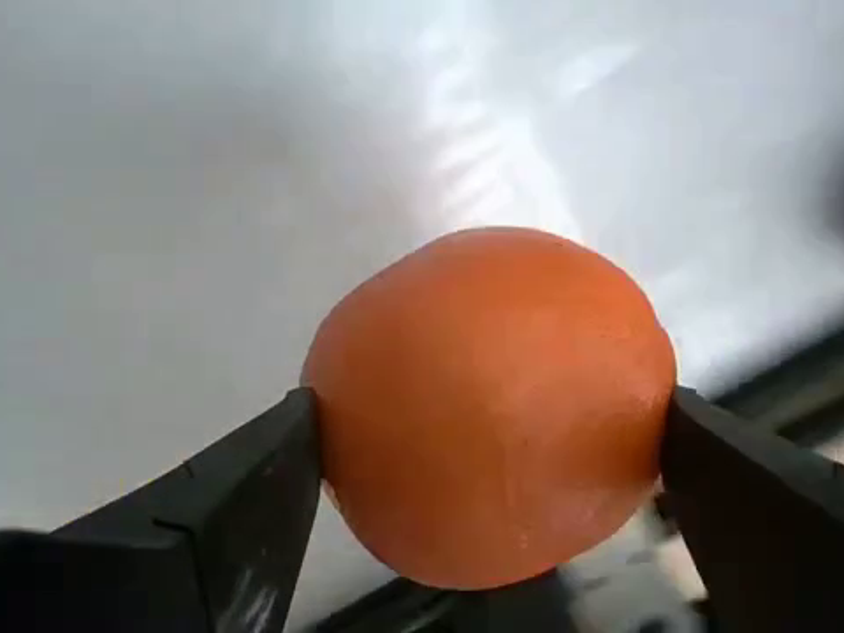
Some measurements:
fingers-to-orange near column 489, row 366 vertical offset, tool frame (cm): 2 up
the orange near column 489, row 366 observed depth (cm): 8
